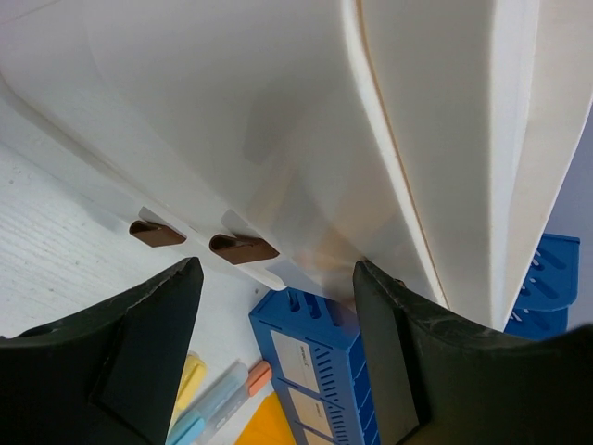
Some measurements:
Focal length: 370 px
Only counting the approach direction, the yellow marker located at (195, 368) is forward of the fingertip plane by 31 millimeters.
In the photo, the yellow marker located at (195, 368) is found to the left of the gripper.
